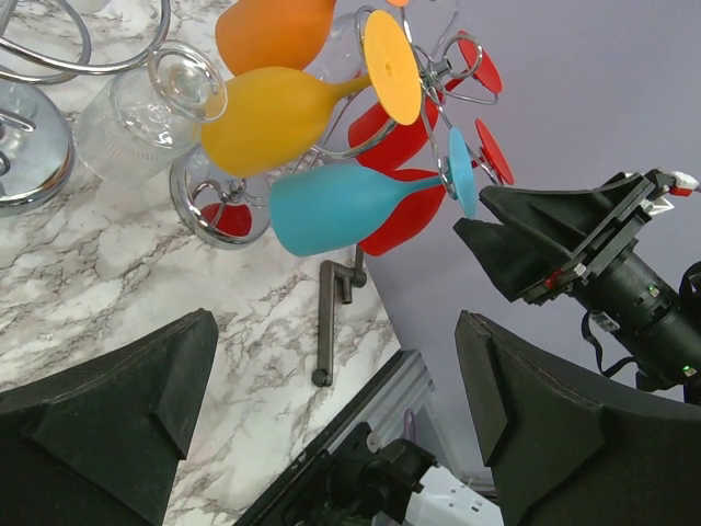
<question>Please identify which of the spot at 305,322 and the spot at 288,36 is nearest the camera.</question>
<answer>spot at 288,36</answer>
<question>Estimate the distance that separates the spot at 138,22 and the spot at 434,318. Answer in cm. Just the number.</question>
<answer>63.2</answer>
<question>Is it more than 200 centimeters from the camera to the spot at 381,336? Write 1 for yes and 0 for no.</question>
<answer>0</answer>
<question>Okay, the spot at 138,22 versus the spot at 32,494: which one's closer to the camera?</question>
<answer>spot at 32,494</answer>
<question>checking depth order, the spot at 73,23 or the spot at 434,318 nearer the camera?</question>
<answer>spot at 73,23</answer>
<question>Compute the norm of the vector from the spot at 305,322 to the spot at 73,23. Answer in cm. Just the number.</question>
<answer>45.9</answer>
